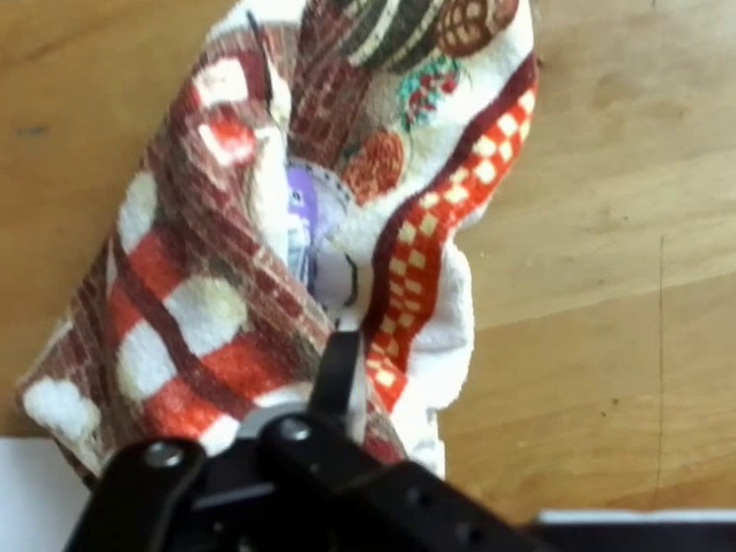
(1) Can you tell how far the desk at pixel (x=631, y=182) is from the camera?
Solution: The desk at pixel (x=631, y=182) appears at a camera distance of 29.7 cm.
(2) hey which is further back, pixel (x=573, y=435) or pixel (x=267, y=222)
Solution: Of pixel (x=573, y=435) and pixel (x=267, y=222), the camera is farther from pixel (x=573, y=435).
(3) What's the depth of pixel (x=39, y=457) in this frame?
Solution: Pixel (x=39, y=457) has a depth from the camera of 34.2 cm.
